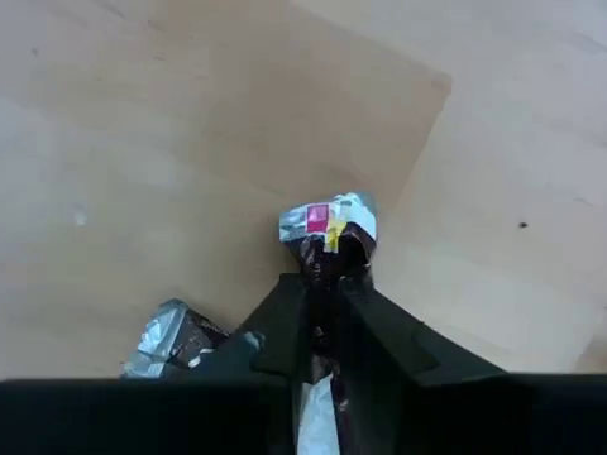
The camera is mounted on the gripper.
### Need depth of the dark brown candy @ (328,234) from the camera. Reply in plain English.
Seen from the camera, the dark brown candy @ (328,234) lies at a depth of 10.9cm.

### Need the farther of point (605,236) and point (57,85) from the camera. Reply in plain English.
Ranking point (605,236) and point (57,85) by depth, the farther comes out as point (605,236).

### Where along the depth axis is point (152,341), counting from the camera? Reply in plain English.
From the lens, point (152,341) is about 11.1cm away.

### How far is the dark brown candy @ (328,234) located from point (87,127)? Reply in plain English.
The distance separating the dark brown candy @ (328,234) and point (87,127) is roughly 6.6cm.

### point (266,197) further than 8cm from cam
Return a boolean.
true

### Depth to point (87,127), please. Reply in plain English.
Point (87,127) lies at roughly 9.8cm from the camera.

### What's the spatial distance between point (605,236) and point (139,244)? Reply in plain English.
The distance of point (605,236) from point (139,244) is about 13.9cm.

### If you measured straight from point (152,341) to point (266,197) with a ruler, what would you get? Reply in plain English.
Point (266,197) lies at a distance from point (152,341) of about 5.0cm.

